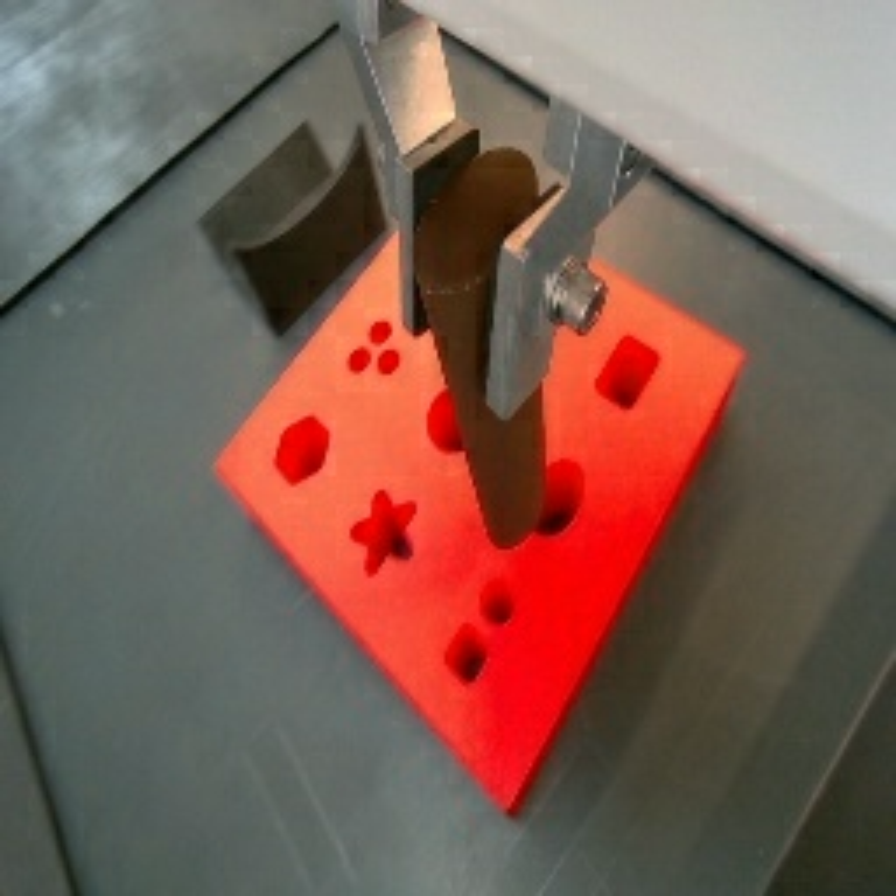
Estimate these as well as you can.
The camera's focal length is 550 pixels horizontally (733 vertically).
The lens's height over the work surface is 31.8 cm.
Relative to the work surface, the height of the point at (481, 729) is 4.8 cm.
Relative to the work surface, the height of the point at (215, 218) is 3.2 cm.
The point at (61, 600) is 0.0 cm above the work surface.
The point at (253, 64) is 1.8 cm above the work surface.
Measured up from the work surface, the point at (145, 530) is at 0.0 cm.
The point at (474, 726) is 4.8 cm above the work surface.
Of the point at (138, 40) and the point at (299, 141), the point at (299, 141) is lower.
